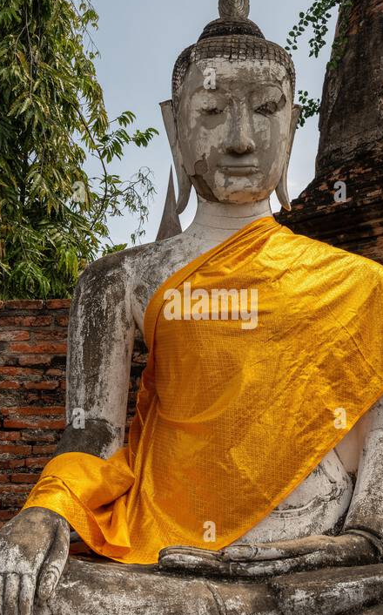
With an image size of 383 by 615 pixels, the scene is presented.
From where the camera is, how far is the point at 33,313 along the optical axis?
4.82 metres

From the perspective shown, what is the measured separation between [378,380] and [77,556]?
1.18 metres

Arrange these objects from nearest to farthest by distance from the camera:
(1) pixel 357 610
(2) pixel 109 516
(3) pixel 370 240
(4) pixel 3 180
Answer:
1. (1) pixel 357 610
2. (2) pixel 109 516
3. (3) pixel 370 240
4. (4) pixel 3 180

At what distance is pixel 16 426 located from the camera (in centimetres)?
471

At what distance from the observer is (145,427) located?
319 cm

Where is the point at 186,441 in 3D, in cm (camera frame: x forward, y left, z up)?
(295, 2, -45)

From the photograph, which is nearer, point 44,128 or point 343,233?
point 343,233

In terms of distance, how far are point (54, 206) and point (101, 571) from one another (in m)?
8.02

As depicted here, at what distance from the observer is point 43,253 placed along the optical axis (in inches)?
392

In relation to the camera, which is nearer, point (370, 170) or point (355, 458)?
point (355, 458)

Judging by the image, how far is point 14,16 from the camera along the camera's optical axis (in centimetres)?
1019

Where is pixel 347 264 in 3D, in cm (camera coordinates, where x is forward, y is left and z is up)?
(317, -56, 15)

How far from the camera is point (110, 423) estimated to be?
10.3 ft

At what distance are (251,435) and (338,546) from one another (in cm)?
46

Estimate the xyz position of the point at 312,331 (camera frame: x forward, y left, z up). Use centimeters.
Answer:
(299, -41, -8)

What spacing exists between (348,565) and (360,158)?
614 centimetres

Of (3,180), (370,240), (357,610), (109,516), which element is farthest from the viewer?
(3,180)

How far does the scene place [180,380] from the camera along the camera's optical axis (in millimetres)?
3044

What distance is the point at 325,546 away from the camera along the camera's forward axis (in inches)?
102

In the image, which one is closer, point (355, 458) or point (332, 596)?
point (332, 596)

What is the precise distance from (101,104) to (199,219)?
8078 millimetres

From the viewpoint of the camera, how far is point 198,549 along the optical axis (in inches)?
103

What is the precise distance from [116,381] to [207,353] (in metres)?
0.39
